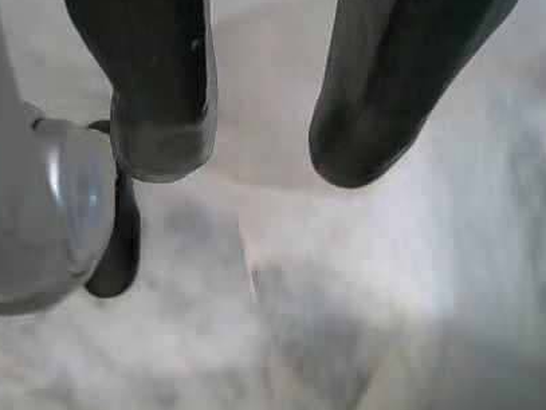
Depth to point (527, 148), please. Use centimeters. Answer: 69.6 centimeters
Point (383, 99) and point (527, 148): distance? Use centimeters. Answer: 69.7 centimeters
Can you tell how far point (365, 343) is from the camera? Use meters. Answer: 0.632 meters
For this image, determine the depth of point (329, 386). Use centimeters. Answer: 62.0 centimeters
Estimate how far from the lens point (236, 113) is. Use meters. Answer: 0.622 meters
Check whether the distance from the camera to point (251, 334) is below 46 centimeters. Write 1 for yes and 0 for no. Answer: 0
